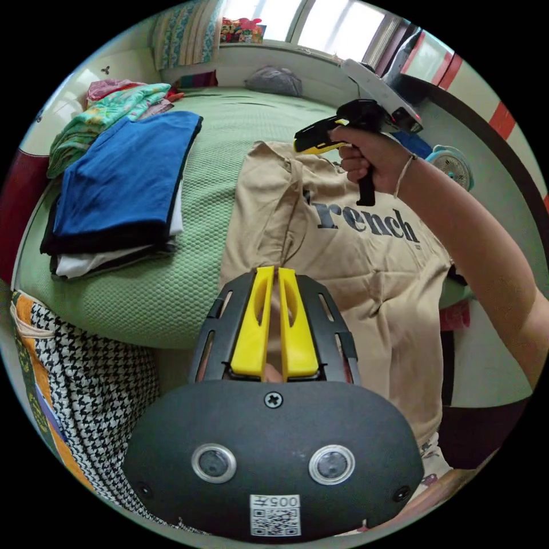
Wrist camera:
Q1. Who's farther from the camera here, the surface at (194, 159) or the surface at (172, 342)?
a. the surface at (172, 342)
b. the surface at (194, 159)
A1. b

Q2. Who's farther from the camera here, the surface at (163, 386) or the dark yellow t-shirt at (365, 269)?
a. the surface at (163, 386)
b. the dark yellow t-shirt at (365, 269)
A2. a

Q3. Who's farther from the camera here, the surface at (301, 225) or the surface at (408, 213)?
a. the surface at (301, 225)
b. the surface at (408, 213)
A3. b

Q4. Who's farther from the camera here, the surface at (221, 173) or the surface at (195, 271)?
a. the surface at (195, 271)
b. the surface at (221, 173)
A4. b

Q5. what's the real distance the dark yellow t-shirt at (365, 269) to the surface at (301, 225)
a. 11 inches
b. 5 inches
A5. b

Q6. What's the 3D distance the surface at (221, 173) to the surface at (172, 342)?
a. 6 inches
b. 3 inches
c. 12 inches
A6. c

Q7. What distance separates the surface at (163, 386) from the surface at (195, 271)?
a. 17 inches
b. 26 inches
A7. b

